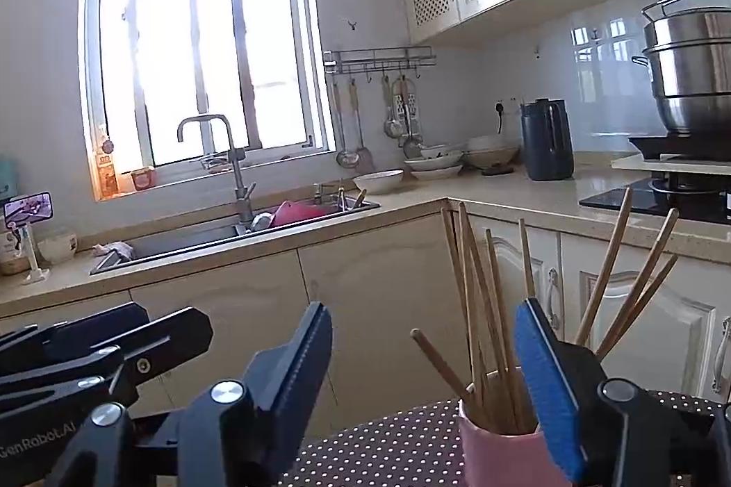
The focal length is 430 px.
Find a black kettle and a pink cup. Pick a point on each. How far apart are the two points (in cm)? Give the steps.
Black kettle: at (546, 134), depth ~ 113.7 cm
Pink cup: at (515, 485), depth ~ 22.6 cm
Offset across the image ~ 46.2 cm
Depth offset = 113.7 - 22.6 = 91.1 cm
Total distance = sqrt(offset across the image**2 + depth offset**2) = sqrt(46.2**2 + 91.1**2) = 102.1 cm
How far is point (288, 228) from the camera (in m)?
1.020
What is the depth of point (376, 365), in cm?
108.8
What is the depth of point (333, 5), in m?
1.512
